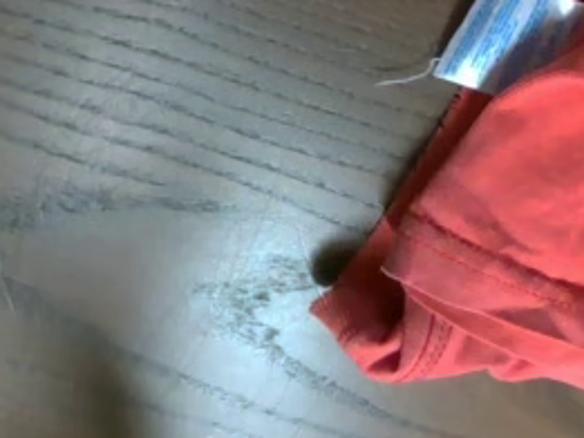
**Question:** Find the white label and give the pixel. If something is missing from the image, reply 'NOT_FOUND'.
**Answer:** (509, 34)

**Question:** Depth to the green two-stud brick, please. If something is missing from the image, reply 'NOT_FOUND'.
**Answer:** NOT_FOUND

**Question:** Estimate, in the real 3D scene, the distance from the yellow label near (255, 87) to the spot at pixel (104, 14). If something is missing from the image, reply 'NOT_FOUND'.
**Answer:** NOT_FOUND

